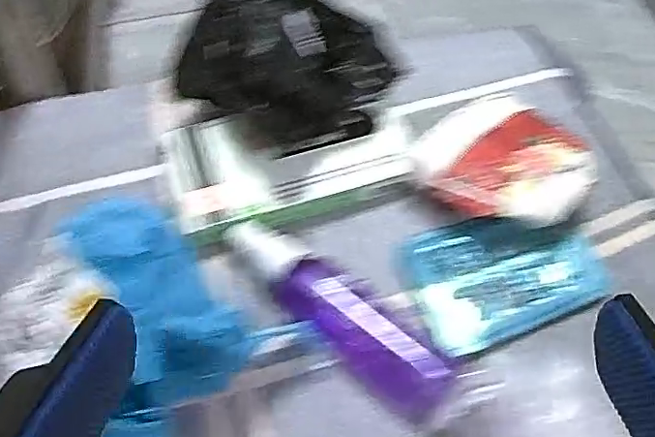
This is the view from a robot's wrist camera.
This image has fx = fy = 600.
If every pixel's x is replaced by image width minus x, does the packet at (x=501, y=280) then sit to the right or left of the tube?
Left.
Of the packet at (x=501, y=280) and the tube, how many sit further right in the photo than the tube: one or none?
One.
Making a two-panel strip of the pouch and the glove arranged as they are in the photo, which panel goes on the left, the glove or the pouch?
The glove.
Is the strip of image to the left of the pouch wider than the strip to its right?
Yes.
